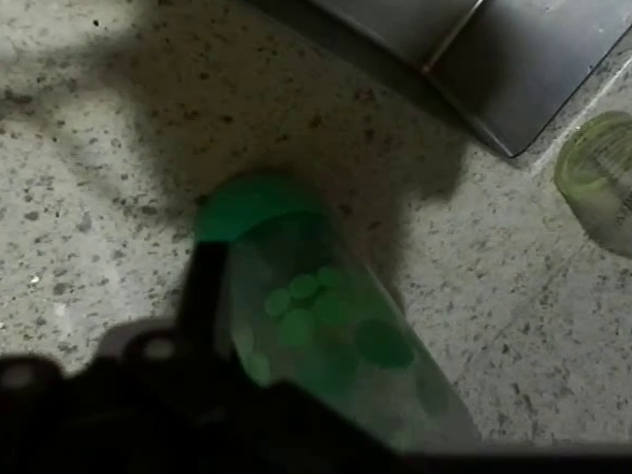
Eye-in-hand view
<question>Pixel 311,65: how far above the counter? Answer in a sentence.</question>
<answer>It's 0.0 cm up.</answer>
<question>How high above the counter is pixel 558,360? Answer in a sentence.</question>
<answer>Its height is 5.4 cm.</answer>
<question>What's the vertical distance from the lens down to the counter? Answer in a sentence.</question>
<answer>The camera is at 34.9 cm.</answer>
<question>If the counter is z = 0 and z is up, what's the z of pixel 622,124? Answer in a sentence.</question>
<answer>Its height is 1.6 cm.</answer>
